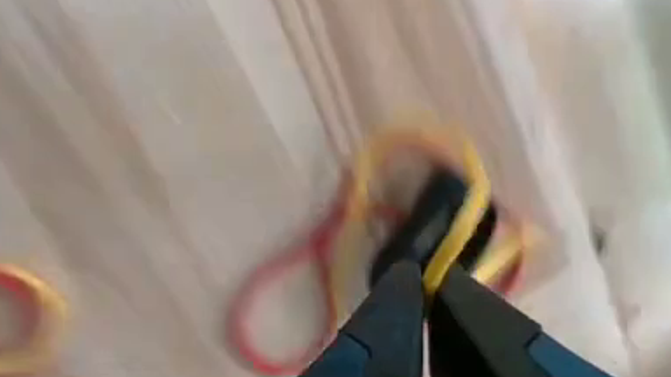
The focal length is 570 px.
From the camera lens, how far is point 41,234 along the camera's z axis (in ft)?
0.543

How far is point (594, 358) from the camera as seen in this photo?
0.228 meters

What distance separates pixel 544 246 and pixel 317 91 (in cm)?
10.5

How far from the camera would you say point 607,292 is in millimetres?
223

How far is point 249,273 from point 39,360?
65 mm

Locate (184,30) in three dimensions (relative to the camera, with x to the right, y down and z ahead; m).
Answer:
(-0.042, -0.045, 0.163)

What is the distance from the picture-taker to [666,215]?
22.2 cm

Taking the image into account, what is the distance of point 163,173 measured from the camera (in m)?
0.170

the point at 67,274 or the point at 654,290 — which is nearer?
the point at 67,274

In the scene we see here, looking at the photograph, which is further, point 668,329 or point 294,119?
point 668,329

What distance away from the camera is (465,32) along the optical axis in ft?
0.604

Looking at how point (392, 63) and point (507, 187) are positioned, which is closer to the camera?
point (392, 63)

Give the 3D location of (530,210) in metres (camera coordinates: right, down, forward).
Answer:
(0.072, 0.008, 0.205)

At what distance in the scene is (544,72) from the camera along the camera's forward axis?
7.66 inches

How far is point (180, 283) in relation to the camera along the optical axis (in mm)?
179

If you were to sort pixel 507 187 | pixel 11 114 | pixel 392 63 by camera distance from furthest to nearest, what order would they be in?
pixel 507 187, pixel 392 63, pixel 11 114

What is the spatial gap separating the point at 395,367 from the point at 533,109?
6.11 inches

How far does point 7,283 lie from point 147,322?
40 millimetres

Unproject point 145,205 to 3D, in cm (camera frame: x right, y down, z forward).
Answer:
(-5.5, 0.5, 17.1)

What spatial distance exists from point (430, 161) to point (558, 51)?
60 mm

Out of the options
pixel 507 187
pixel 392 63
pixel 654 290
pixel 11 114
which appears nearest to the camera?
pixel 11 114

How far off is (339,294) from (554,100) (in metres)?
0.102

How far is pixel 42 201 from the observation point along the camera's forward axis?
0.164 m
